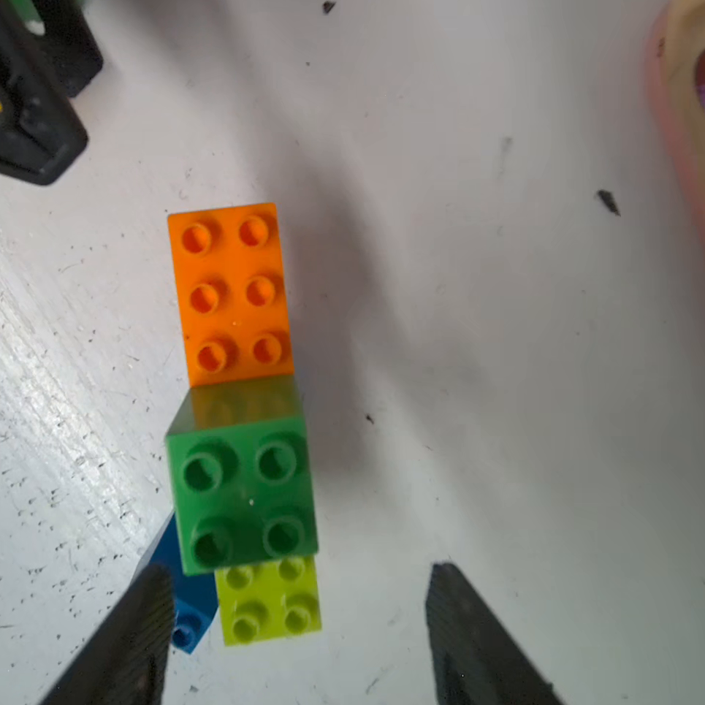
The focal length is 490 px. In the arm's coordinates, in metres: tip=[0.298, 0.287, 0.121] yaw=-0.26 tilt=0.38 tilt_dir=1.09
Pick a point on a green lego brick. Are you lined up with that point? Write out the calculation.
Green lego brick: pixel (237, 436)
Spot straight below the gripper: (291, 541)
Offset right in the image ≈ -0.012 m
Offset up in the image ≈ 0.023 m
Image right, in the arm's axes = (cos(yaw), sin(yaw)) = (cos(-0.26), sin(-0.26)) = (0.966, -0.257)
Image up, in the arm's axes = (-sin(yaw), cos(yaw)) = (0.257, 0.966)
Move = offset right × image right + offset up × image up = -0.012 × (0.966, -0.257) + 0.023 × (0.257, 0.966) = (-0.006, 0.025) m
Target = tip + move = (0.298, 0.287) + (-0.006, 0.025) = (0.292, 0.312) m
Distance to move = √((-0.006)² + 0.025²) = 0.026 m
Lined up (within 0.02 m)? 0.026 ≥ 0.02, so no
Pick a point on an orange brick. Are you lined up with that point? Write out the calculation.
Orange brick: pixel (228, 260)
Spot straight below the gripper: (291, 541)
Offset right in the image ≈ -0.016 m
Offset up in the image ≈ 0.060 m
Image right, in the arm's axes = (cos(yaw), sin(yaw)) = (cos(-0.26), sin(-0.26)) = (0.966, -0.257)
Image up, in the arm's axes = (-sin(yaw), cos(yaw)) = (0.257, 0.966)
Move = offset right × image right + offset up × image up = -0.016 × (0.966, -0.257) + 0.060 × (0.257, 0.966) = (0.000, 0.062) m
Target = tip + move = (0.298, 0.287) + (0.000, 0.062) = (0.298, 0.349) m
Distance to move = √(0.000² + 0.062²) = 0.062 m
Lined up (within 0.02 m)? 0.062 ≥ 0.02, so no
